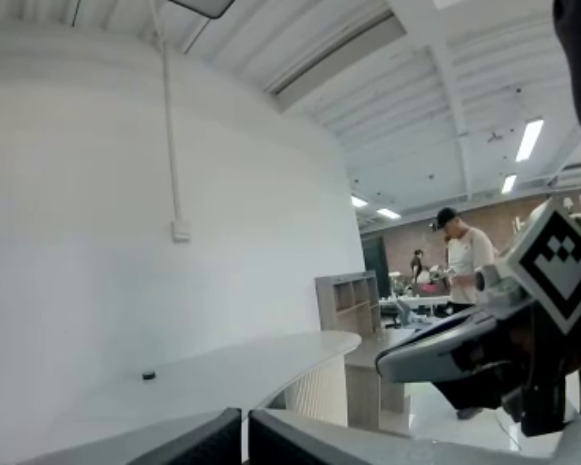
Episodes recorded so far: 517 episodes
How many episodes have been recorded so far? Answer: 517 episodes
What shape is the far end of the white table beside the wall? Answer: It is rounded.
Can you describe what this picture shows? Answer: A room with a white wall and a white table holding a small black object, with robotic equipment on the right and people standing in the background.
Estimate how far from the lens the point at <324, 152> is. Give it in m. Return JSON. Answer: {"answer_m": 2.4}
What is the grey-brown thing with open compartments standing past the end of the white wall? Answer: It is a shelving unit.
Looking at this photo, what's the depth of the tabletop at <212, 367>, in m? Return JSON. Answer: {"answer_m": 0.7}
